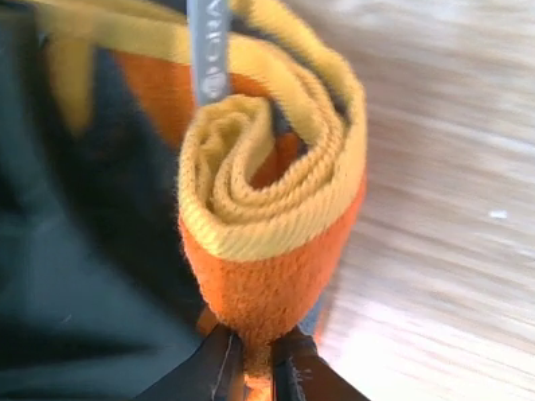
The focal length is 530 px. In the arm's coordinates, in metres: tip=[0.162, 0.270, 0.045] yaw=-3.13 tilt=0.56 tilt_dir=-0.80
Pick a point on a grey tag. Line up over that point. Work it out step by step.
Grey tag: at (206, 22)
Where the gripper would land: (300, 276)
Offset right in the image ≈ -0.019 m
Offset up in the image ≈ 0.079 m
Image right, in the arm's axes = (cos(yaw), sin(yaw)) = (cos(-3.13), sin(-3.13)) = (-1.000, -0.012)
Image up, in the arm's axes = (-sin(yaw), cos(yaw)) = (0.012, -1.000)
Move = offset right × image right + offset up × image up = -0.019 × (-1.000, -0.012) + 0.079 × (0.012, -1.000) = (0.020, -0.079) m
Goal = tip + move = (0.162, 0.270) + (0.020, -0.079) = (0.182, 0.191) m
Distance to move = √(0.020² + (-0.079)²) = 0.081 m
Lined up already (within 0.02 m)? 0.081 ≥ 0.02, so no
